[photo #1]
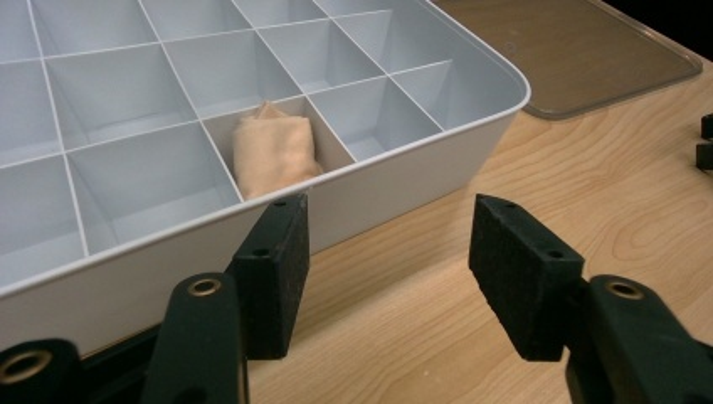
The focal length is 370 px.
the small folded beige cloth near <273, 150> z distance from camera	19.3 cm
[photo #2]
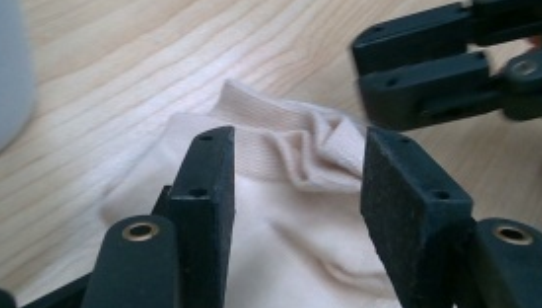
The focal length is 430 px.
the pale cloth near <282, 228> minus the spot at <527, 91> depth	3.3 cm
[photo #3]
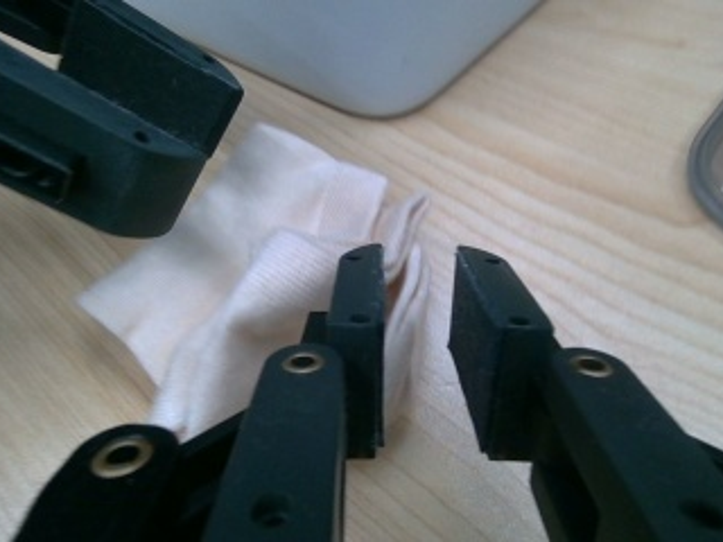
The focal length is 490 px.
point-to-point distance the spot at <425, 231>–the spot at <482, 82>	8.9 cm
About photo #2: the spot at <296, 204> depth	15.6 cm
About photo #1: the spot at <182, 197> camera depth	22.4 cm
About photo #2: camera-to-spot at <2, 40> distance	11.4 cm
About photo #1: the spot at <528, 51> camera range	41.2 cm
